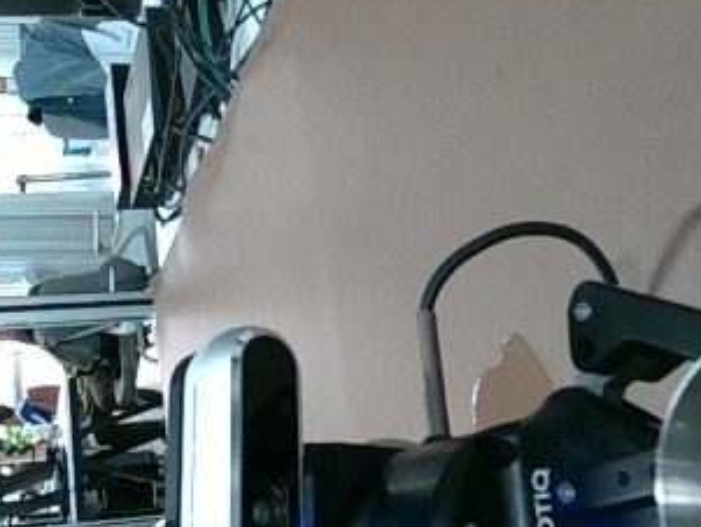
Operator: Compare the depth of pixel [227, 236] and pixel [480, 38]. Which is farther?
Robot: Pixel [227, 236]
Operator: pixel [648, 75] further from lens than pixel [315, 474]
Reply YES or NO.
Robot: YES
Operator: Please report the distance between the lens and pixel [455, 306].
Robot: 48.9cm
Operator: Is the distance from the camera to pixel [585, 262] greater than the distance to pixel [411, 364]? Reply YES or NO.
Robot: NO
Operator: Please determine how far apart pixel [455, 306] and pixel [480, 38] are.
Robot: 13.9cm
